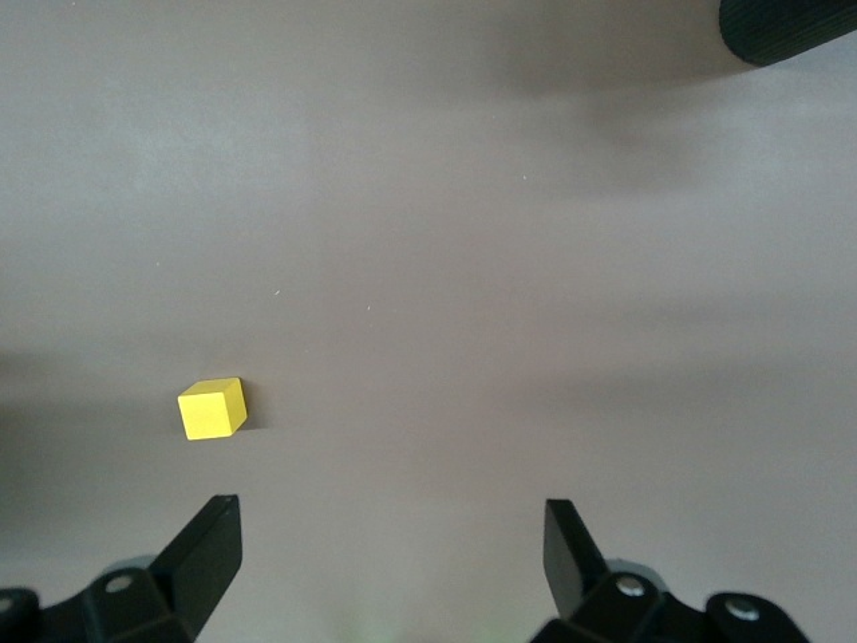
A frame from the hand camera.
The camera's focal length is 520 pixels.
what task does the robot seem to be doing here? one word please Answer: grasping
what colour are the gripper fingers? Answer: the gripper fingers are black.
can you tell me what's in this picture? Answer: a small yellow cube sits on a plain greyish surface in front of two black gripper fingers, with a dark rounded object poking in at the top right corner.
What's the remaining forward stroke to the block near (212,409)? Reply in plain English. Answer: 0.365 m from the fingertips.
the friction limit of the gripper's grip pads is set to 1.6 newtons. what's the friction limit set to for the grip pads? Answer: it's set to 1.6 newtons.
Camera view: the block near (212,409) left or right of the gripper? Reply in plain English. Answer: I'd say left.
